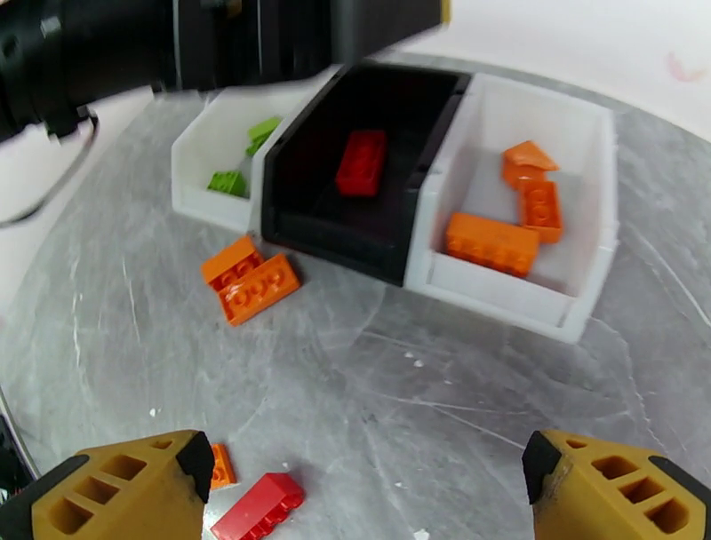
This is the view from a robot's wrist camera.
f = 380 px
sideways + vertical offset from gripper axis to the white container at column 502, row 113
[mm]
113 mm right; 76 mm up

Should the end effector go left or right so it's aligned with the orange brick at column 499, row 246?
right

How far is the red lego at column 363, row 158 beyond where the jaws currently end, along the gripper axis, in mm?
268 mm

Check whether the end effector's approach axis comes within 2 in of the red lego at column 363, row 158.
yes

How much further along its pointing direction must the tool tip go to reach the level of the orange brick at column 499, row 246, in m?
0.161 m

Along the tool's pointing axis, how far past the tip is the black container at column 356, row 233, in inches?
7.0 in

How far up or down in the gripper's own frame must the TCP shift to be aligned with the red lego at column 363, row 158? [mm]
27 mm up

